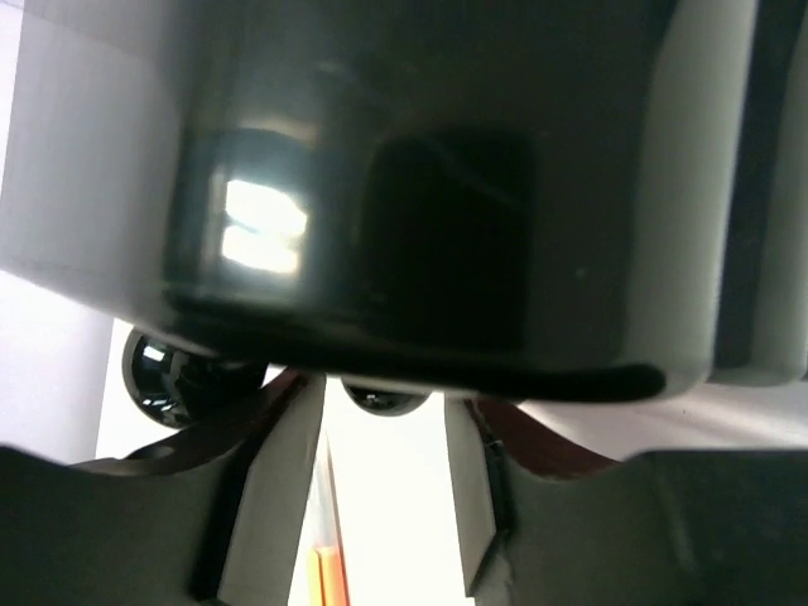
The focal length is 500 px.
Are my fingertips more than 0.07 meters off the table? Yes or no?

Yes.

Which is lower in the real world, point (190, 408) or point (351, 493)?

Point (351, 493) is lower.

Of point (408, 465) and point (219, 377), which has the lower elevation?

It's point (408, 465).

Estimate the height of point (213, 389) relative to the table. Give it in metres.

Its height is 0.150 meters.

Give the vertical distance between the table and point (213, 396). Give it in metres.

It's 0.150 meters up.

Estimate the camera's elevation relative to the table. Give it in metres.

The camera is at 0.195 meters.

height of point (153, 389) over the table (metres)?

Its height is 0.160 meters.

